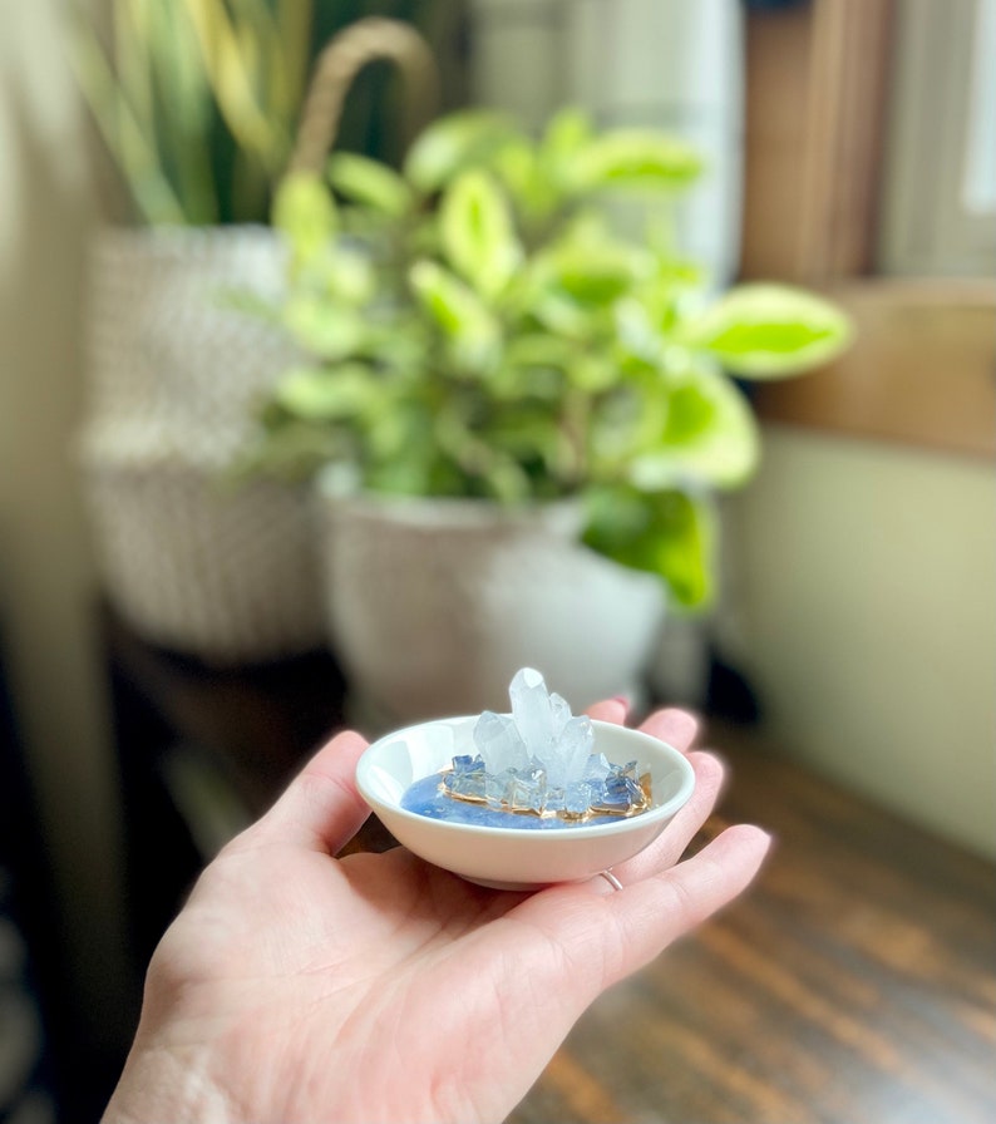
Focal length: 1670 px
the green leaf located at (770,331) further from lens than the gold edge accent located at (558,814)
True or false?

True.

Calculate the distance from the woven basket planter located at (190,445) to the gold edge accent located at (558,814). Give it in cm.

48.8 centimeters.

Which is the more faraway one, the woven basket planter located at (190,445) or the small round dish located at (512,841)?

The woven basket planter.

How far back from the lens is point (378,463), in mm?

758 millimeters.

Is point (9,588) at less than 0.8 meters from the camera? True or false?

False.

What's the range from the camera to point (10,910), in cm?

104.0 centimeters.

